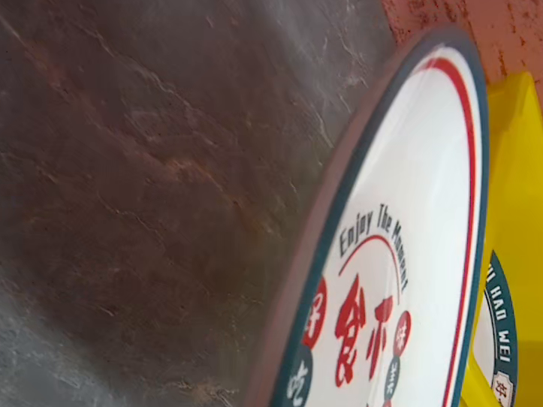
Query: Camera-to-spot at pixel (471, 331) range, in centimeters?
Result: 23.2
Query: What is the depth value of the spot at pixel (43, 360), in centimeters?
Result: 19.4
Query: Work out how far the spot at pixel (83, 207) is from the camera's viewpoint. In centimeters, please.
Result: 22.0
Query: What's the depth to the spot at pixel (357, 404), in centimeters?
Result: 16.6
